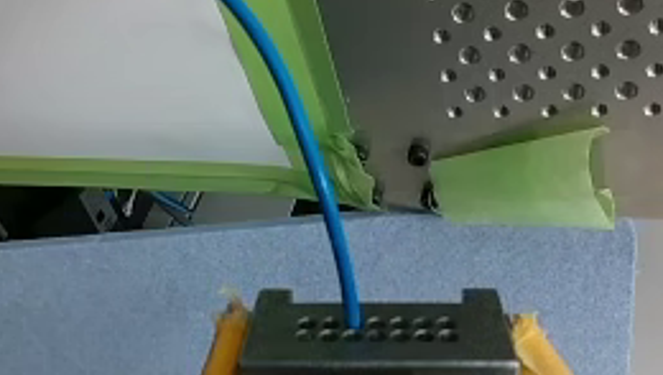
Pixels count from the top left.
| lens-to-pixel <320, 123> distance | 0.368m |
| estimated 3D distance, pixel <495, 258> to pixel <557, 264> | 0.033m |
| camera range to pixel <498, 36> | 0.305m |
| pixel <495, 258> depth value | 0.410m |
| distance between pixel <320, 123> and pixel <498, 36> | 0.099m |
